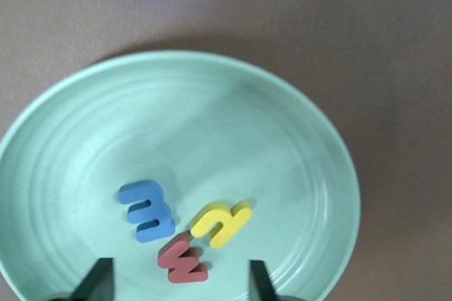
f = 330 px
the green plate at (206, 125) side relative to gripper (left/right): right
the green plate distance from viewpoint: 18 cm
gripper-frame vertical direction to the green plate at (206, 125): up
